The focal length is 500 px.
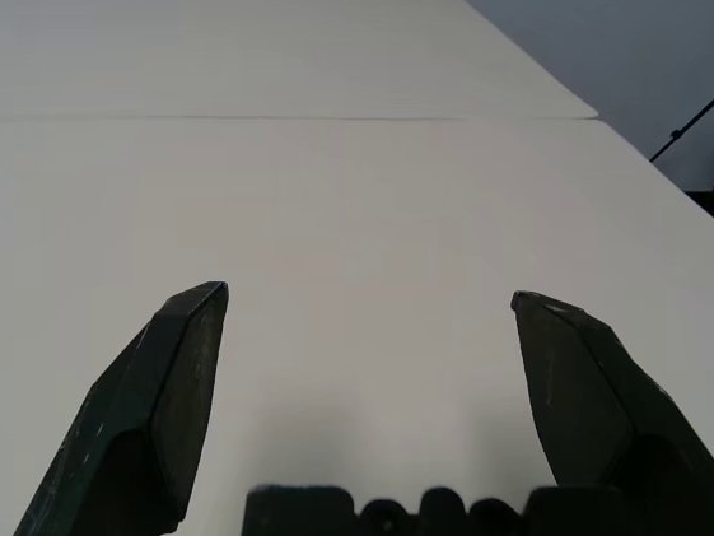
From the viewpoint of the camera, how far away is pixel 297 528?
0.06 m

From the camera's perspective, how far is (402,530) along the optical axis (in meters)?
0.06

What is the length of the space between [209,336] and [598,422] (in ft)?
0.24

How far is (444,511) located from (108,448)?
44mm

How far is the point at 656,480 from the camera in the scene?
0.248 ft

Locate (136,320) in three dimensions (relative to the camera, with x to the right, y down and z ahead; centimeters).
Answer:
(-9.5, 2.2, 21.1)

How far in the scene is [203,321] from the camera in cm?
9.6

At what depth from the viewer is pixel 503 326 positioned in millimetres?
214

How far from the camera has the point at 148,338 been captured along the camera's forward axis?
0.08 meters

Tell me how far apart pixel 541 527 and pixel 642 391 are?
3.4 cm

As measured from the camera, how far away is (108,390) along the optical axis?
7.3 centimetres

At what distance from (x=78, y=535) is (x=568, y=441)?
8.2 centimetres

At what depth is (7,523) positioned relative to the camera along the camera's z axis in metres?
0.14

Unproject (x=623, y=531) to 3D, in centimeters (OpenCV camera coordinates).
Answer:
(3.1, 3.1, 6.0)

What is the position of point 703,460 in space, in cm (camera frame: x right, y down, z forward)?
(4.8, 2.7, 7.1)

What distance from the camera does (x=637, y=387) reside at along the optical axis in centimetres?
8.3
